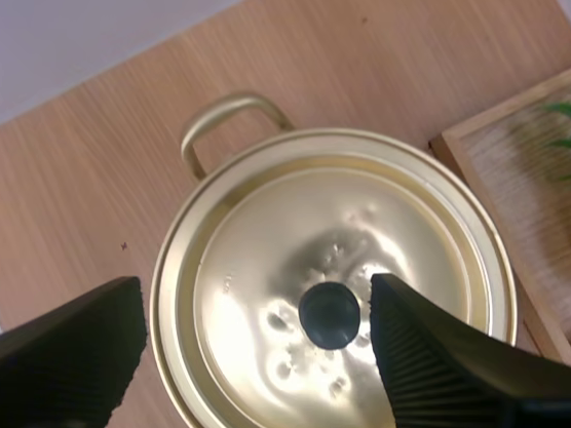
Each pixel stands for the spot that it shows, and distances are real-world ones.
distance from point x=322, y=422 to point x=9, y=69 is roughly 304 millimeters
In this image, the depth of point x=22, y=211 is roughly 281 millimeters.
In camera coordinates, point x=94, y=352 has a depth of 95 millimeters.
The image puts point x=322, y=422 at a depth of 188 millimeters.
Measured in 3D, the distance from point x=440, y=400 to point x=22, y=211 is 298 millimeters.
